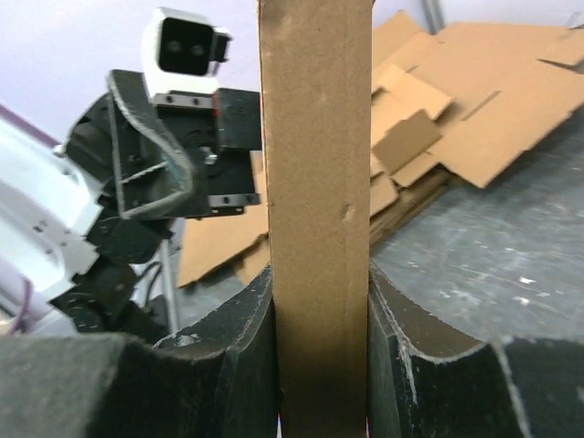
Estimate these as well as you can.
- the surface at (247, 93) depth from viewpoint (mm): 334
- closer to viewer the surface at (317, 374) vs the surface at (205, 38): surface at (317, 374)
- depth reading for the surface at (183, 120) (mm): 320
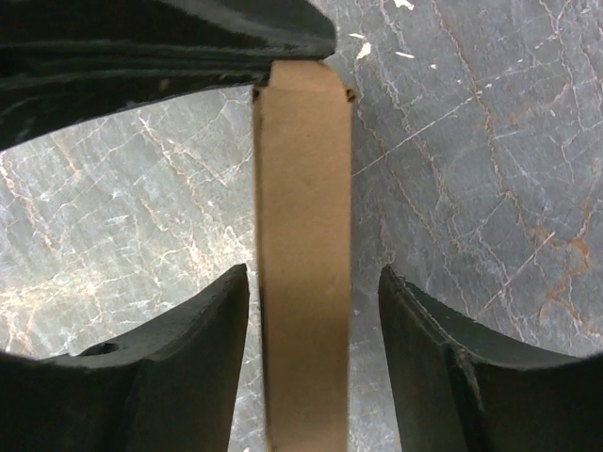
- the surface at (302, 41) depth from viewpoint (mm): 96
- closer to viewer the surface at (537, 272) vs the surface at (1, 106): surface at (1, 106)
- depth reading for the surface at (539, 186) (mm): 174
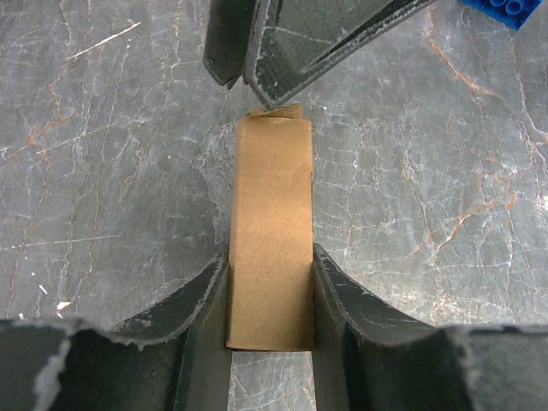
- the surface at (375, 124) depth from viewpoint (mm): 296
- closer to viewer the surface at (370, 97) vs the surface at (261, 319): surface at (261, 319)
- depth reading for the surface at (545, 202) (mm): 279
